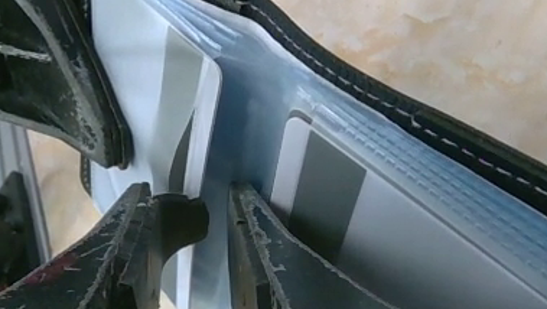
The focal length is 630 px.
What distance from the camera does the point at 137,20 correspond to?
14.0cm

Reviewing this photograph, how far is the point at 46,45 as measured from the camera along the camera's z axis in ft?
0.57

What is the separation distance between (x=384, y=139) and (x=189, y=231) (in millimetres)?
60

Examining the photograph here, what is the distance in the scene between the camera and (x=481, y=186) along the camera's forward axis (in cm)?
10.1

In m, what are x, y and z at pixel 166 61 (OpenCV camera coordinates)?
(-0.024, -0.021, 0.136)

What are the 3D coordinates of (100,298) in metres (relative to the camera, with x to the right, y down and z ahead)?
(-0.023, 0.019, 0.082)

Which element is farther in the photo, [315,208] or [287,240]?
[315,208]

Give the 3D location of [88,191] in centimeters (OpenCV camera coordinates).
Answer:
(-6.2, 1.2, 20.4)

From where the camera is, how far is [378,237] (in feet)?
0.38

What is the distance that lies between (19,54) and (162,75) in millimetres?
73

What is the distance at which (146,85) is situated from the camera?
146 mm

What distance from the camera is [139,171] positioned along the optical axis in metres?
0.16

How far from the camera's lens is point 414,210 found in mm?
109

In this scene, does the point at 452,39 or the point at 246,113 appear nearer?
the point at 246,113

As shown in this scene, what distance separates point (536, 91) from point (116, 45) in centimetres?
17.5

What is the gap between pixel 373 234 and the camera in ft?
0.39

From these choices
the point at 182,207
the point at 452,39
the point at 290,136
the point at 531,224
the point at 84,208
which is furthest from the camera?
the point at 84,208

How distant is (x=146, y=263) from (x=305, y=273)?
41mm

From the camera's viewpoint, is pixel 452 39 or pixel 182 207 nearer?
pixel 182 207

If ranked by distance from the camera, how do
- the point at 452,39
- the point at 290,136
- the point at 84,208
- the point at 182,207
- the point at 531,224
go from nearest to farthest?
1. the point at 531,224
2. the point at 290,136
3. the point at 182,207
4. the point at 452,39
5. the point at 84,208

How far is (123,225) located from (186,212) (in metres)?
0.04

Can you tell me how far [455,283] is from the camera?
0.354 ft

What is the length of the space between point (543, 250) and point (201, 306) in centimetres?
9.6
